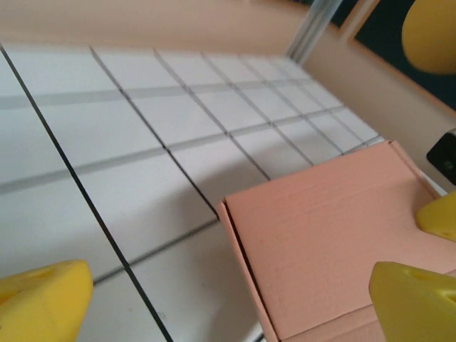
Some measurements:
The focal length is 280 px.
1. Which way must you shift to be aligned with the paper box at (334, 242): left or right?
right
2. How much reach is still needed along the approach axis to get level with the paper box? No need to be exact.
8 centimetres
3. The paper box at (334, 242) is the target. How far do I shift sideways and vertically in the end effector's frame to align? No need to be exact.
7 centimetres right, 5 centimetres down
